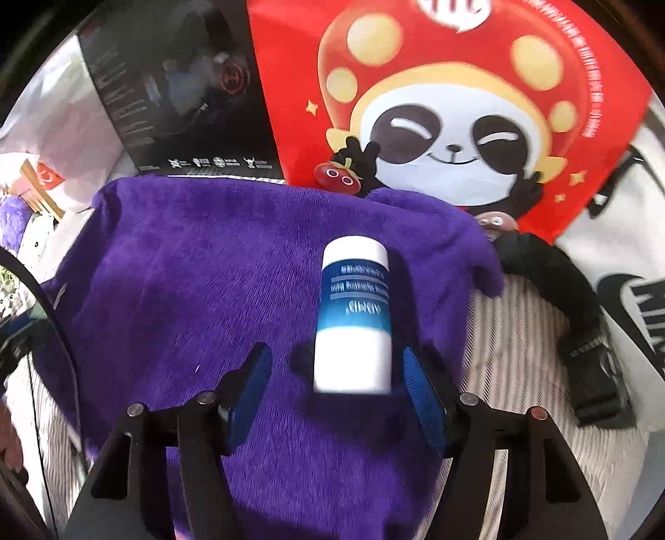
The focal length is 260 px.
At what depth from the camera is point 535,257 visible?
140 millimetres

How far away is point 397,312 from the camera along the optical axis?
14.1cm

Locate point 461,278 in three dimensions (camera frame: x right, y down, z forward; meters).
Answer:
(0.062, -0.002, 0.118)

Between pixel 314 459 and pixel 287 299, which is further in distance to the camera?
pixel 287 299

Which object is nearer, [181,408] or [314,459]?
[181,408]

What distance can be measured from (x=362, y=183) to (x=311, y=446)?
6.25 inches

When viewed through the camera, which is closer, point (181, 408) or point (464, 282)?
point (181, 408)

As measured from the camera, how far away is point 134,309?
0.487 ft

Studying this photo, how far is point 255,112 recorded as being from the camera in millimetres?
147

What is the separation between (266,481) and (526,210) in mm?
232

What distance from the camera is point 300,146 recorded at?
0.492 ft

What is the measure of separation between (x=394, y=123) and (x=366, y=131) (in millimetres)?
17

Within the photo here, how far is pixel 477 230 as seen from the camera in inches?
4.70

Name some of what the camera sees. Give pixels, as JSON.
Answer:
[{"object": "black strap", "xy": [573, 315]}, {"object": "white Nike bag", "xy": [623, 290]}]

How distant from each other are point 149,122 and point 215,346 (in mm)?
218

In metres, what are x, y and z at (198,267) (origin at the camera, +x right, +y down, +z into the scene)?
(-0.099, -0.010, 0.162)

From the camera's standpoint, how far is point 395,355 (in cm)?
13.2

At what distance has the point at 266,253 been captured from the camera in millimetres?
163
